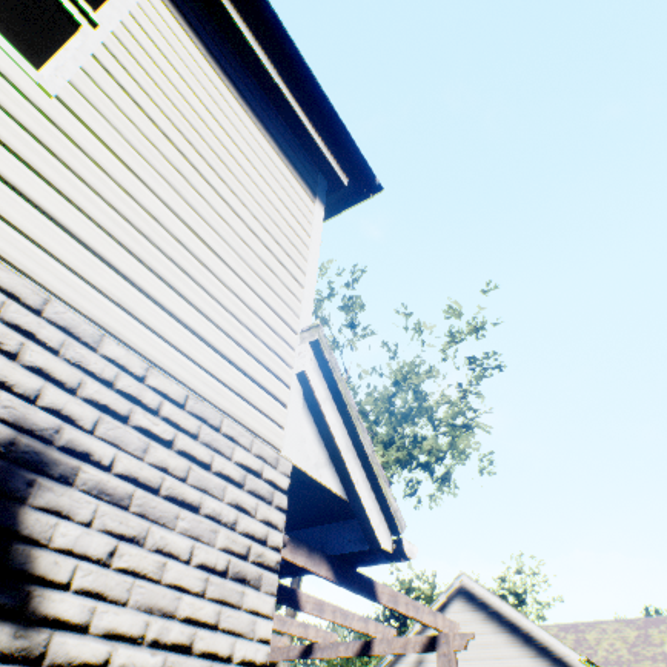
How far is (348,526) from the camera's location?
12.4 ft

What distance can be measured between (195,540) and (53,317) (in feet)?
3.84

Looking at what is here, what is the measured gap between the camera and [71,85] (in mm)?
2689

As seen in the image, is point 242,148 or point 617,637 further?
point 617,637

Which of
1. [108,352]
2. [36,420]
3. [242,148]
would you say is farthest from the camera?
[242,148]

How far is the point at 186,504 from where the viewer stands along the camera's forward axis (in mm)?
2303

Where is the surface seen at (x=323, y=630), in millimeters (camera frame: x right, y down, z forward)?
(-120, 3579, 5593)

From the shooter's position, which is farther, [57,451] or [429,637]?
[429,637]

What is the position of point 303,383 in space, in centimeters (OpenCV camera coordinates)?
(-21, 37, 348)

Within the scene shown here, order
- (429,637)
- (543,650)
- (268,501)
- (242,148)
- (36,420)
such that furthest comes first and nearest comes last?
(543,650) → (429,637) → (242,148) → (268,501) → (36,420)

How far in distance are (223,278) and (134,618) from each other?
1.97 metres

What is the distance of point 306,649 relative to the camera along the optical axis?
550 cm

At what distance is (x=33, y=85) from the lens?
248cm

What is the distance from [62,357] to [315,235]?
9.45ft

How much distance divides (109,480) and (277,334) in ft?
5.51

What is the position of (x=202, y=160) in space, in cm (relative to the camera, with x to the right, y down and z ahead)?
(-88, -114, 347)

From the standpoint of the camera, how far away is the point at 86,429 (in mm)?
2030

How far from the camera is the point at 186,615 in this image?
6.82 ft

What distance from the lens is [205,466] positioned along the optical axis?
2.49 m

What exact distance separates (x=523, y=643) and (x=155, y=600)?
27447 millimetres

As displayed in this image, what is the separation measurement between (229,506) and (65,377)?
103cm

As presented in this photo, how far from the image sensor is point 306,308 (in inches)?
156

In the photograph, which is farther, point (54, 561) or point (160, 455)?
point (160, 455)
